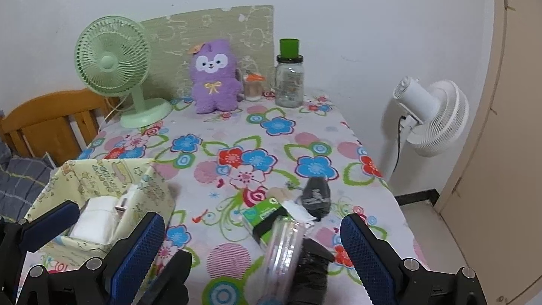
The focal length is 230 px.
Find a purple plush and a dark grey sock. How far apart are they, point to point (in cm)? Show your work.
Purple plush: pixel (214, 78), depth ≈ 60.3 cm
Dark grey sock: pixel (316, 195), depth ≈ 30.8 cm
Gap in the image plane ≈ 32.0 cm
Depth gap = 60.3 − 30.8 = 29.5 cm
Distance = √(gap in the image plane² + depth gap²) = √(32.0² + 29.5²) = 43.5 cm
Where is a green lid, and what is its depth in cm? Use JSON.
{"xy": [289, 48], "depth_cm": 54.9}
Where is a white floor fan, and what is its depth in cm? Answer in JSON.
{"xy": [434, 116], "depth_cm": 57.5}
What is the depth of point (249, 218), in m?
0.297
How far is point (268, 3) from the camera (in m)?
0.590
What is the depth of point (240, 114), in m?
0.613
